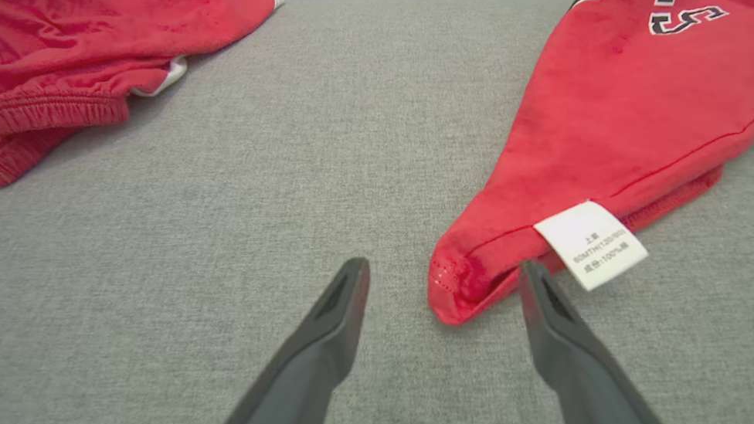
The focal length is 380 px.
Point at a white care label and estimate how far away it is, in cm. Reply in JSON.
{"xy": [591, 243], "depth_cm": 13.5}
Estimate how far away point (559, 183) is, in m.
0.161
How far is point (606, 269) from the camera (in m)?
0.129
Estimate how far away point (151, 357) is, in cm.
13.9
